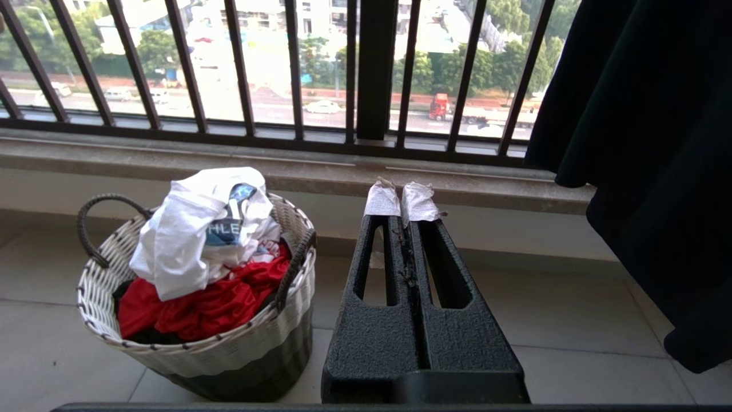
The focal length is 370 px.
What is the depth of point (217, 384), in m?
0.62
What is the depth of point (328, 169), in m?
0.94
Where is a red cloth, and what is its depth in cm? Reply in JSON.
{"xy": [207, 312], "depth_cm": 52.4}
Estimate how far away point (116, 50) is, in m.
0.89
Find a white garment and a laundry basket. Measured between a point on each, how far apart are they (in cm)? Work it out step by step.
White garment: at (176, 262), depth ≈ 49.0 cm
Laundry basket: at (240, 367), depth ≈ 58.8 cm
Difference in the image plane ≈ 18.7 cm
Depth difference = 58.8 - 49.0 = 9.8 cm
Straight-line distance = √(difference in the image plane² + depth difference²) = √(18.7² + 9.8²) = 21.1 cm
